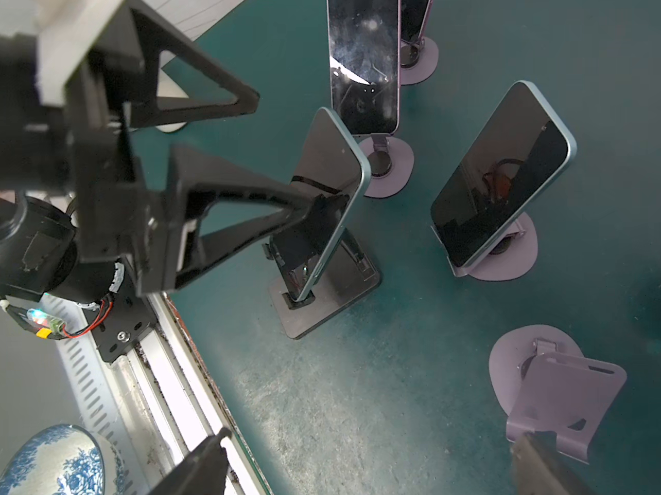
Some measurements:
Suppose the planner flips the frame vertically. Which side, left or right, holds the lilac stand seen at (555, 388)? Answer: right
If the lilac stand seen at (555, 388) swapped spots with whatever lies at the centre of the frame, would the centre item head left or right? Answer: right
